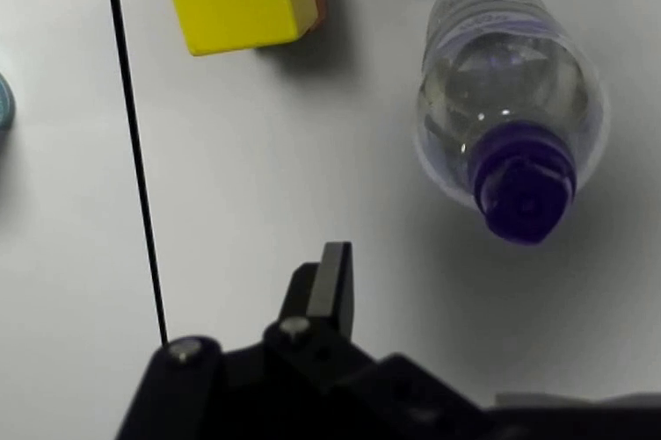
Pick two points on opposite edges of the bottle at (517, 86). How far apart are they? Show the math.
True span ≈ 7.2 cm
Edges: (436, 183), (563, 33)
Span in the image = sqrt((563 - 436)^2 + (183 - 33)^2) = 197 px
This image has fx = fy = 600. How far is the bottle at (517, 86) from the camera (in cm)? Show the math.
Distance = focal length * true span / span in the image = 600 * 7.2 / 197 = 21.9 cm
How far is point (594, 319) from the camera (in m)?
0.487
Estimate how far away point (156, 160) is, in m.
0.451
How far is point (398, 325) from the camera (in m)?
0.505
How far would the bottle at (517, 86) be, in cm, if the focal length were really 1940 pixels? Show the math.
Distance = focal length * true span / span in the image = 1940 * 7.2 / 197 = 70.9 cm
